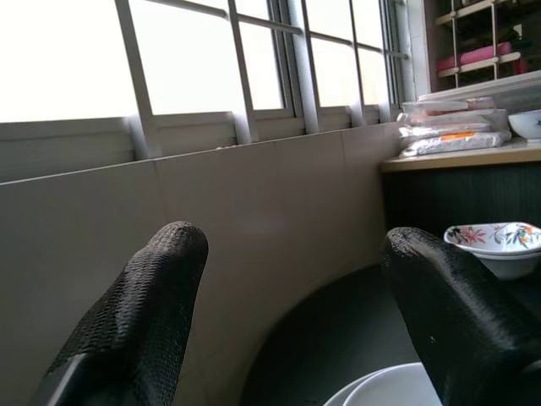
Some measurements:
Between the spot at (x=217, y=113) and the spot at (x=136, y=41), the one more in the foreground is the spot at (x=136, y=41).
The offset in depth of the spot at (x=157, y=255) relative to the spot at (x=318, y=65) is -68.7 cm.
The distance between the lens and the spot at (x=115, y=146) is 40.9 cm.
